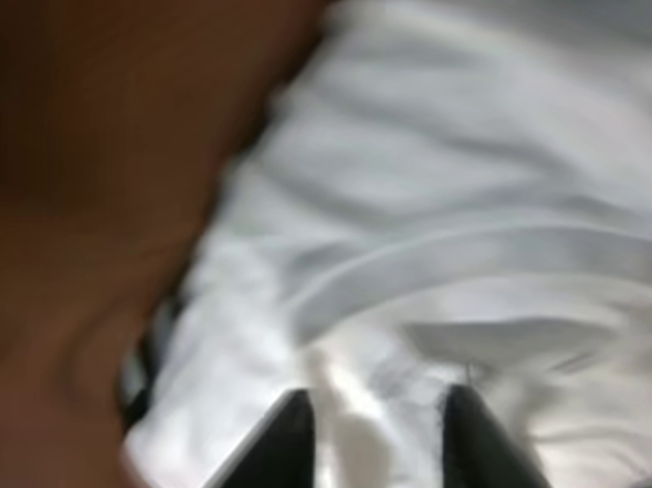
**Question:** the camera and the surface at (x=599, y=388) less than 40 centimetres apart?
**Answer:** Yes.

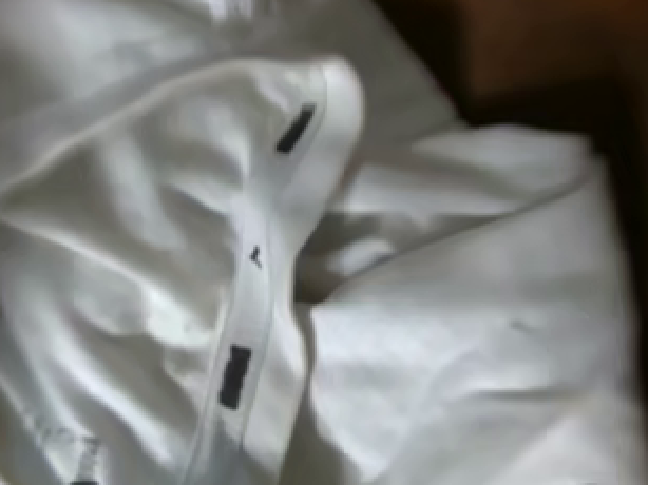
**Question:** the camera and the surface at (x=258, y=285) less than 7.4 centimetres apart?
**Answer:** No.

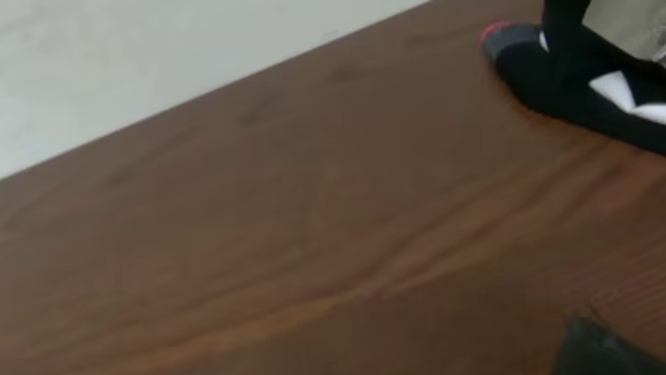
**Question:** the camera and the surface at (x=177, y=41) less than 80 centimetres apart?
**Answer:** Yes.

